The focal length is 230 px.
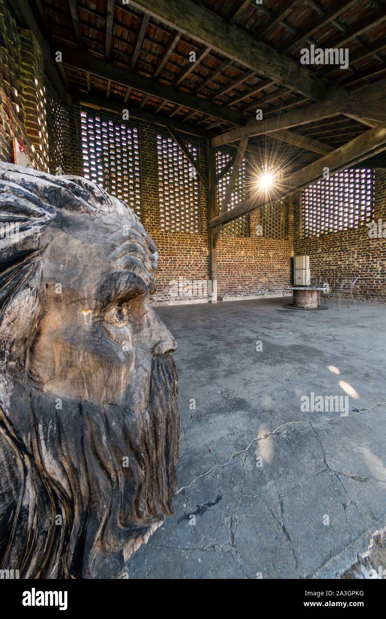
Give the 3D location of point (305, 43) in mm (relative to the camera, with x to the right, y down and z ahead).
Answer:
(1808, -4296, 3754)

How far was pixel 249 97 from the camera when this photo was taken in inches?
218

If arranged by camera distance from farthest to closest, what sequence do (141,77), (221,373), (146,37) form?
1. (141,77)
2. (146,37)
3. (221,373)

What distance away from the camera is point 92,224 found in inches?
28.1

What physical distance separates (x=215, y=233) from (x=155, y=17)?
5050 mm

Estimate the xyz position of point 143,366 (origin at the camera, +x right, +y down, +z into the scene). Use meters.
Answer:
(-0.19, 0.22, 0.88)

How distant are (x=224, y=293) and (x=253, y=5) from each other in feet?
21.6

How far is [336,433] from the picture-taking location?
4.87 ft

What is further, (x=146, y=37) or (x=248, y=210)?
(x=248, y=210)

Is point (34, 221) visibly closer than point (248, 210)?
Yes

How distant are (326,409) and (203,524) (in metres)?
1.24

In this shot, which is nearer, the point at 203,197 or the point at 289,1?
the point at 289,1

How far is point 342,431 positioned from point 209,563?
1.13 metres

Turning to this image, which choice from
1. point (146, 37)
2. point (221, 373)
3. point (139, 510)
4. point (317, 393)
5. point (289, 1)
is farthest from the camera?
point (146, 37)

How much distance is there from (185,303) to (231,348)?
493 centimetres

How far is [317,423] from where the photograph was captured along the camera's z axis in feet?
5.17

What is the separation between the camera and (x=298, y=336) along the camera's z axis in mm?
3715

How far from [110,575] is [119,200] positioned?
1243 millimetres

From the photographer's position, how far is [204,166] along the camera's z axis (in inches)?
306

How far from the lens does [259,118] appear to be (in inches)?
231

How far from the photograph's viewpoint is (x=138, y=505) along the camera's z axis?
2.82 feet

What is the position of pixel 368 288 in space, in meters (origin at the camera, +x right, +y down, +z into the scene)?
(5.87, -0.69, 7.77)

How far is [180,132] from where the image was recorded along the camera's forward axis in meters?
7.32
